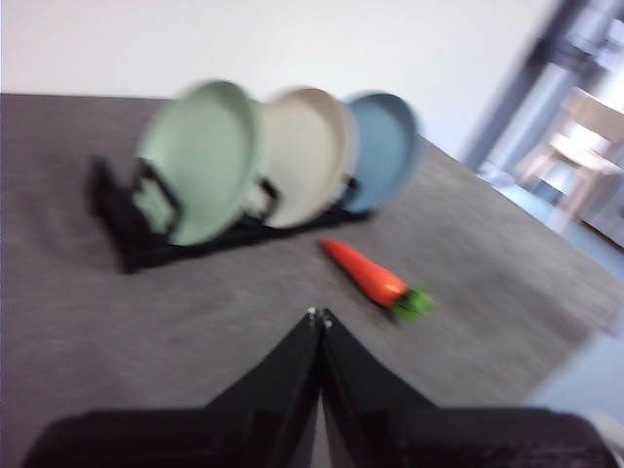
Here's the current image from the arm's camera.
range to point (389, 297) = 54.8 cm
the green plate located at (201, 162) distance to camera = 53.7 cm
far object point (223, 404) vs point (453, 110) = point (453, 110)
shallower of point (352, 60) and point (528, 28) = point (352, 60)
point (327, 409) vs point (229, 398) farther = point (327, 409)
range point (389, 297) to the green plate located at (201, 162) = 28.4 cm
